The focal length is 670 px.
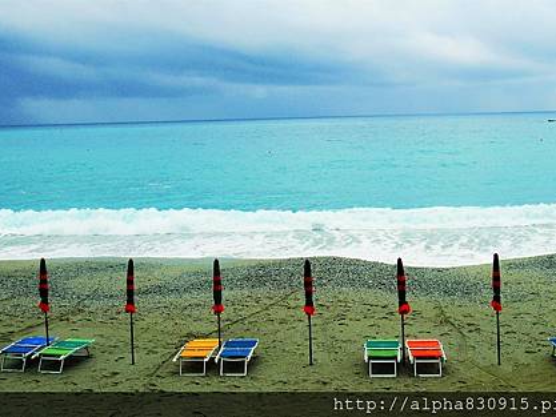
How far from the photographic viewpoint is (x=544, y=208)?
34.8 metres

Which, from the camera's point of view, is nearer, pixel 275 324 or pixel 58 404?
pixel 58 404

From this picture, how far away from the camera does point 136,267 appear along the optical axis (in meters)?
20.4

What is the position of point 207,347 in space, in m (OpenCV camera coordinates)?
(-1.11, 2.19, 10.70)

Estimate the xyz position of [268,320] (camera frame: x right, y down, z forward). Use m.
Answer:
(-0.18, 2.24, 13.49)

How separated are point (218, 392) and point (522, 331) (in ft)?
19.0

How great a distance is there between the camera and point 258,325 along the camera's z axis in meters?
13.1

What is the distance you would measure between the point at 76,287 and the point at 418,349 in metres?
10.5

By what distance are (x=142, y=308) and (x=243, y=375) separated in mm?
5190

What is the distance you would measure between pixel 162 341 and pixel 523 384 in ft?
20.6

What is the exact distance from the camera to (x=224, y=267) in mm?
19784

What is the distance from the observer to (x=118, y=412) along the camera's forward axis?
9014 mm

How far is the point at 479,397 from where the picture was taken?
8.96 meters

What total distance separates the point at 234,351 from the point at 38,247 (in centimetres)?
1808

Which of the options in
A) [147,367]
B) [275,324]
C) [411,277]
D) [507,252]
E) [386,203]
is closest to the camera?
[147,367]

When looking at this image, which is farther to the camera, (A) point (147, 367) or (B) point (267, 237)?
(B) point (267, 237)

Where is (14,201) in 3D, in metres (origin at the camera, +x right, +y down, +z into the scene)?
(-18.06, -0.46, 47.49)

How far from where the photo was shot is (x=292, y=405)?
8977 mm

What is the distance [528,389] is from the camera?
9.16 meters

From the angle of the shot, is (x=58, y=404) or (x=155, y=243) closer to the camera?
(x=58, y=404)

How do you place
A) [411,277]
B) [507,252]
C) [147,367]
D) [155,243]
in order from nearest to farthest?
[147,367] < [411,277] < [507,252] < [155,243]

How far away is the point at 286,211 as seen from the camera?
3906cm

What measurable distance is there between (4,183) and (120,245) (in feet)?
121
